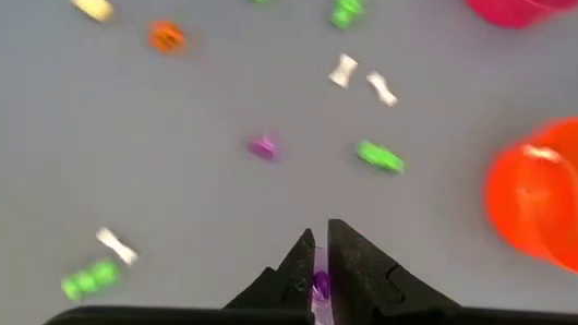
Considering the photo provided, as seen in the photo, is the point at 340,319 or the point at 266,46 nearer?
the point at 340,319

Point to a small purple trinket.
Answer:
(320, 288)

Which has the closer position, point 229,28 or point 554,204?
point 229,28

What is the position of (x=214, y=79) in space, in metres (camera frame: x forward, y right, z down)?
(0.270, -0.057, -0.064)

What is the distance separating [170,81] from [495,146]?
0.277 m

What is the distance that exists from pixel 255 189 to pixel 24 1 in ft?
0.711

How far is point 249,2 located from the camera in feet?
0.940

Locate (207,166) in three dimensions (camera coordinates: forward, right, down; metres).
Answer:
(0.259, -0.060, 0.003)

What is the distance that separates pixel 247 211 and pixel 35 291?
15.1 centimetres

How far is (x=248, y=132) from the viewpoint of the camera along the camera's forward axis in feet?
0.883

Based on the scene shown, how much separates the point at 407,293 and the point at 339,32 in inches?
10.68

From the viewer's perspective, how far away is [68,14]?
0.838ft

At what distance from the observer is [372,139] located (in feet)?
0.951

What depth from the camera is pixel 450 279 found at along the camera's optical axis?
0.285 metres

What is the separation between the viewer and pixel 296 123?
278mm

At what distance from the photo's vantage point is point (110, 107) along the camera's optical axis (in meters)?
0.251

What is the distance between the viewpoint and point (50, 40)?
0.819ft

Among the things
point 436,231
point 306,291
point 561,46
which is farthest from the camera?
point 561,46
